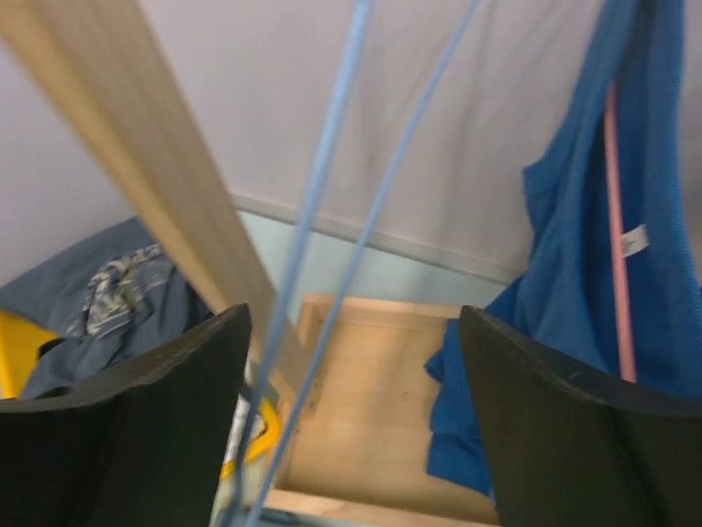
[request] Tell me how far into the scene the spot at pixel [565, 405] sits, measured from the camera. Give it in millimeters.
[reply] 75 mm
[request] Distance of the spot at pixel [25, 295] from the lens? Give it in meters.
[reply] 0.540 m
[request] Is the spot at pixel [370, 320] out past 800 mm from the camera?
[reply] no
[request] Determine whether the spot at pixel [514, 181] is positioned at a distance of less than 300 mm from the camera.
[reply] no
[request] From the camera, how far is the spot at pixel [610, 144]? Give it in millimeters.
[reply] 217 mm
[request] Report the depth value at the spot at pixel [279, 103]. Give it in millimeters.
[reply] 508 mm
